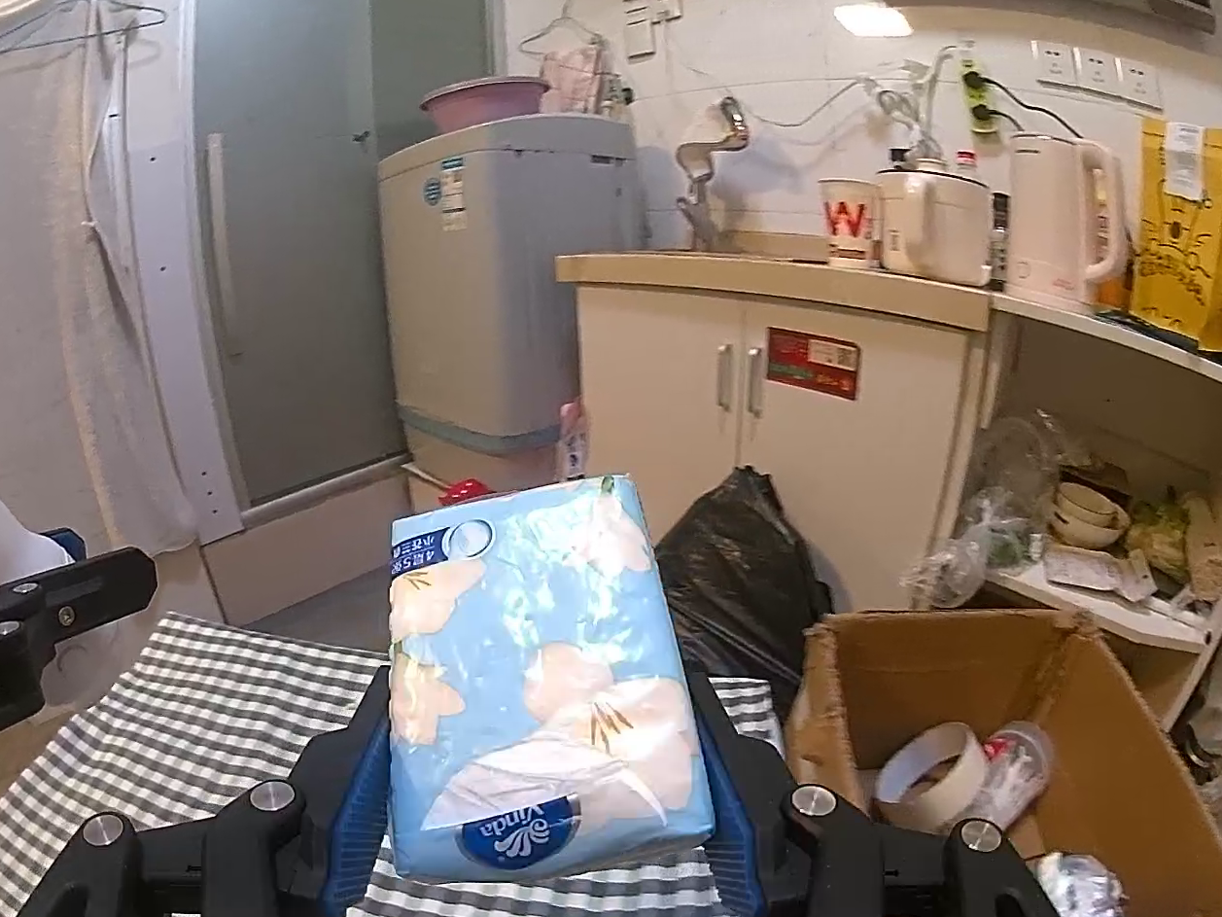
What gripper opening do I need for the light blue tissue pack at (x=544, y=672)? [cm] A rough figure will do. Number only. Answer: 5
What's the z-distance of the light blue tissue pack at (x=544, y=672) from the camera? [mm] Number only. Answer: 97
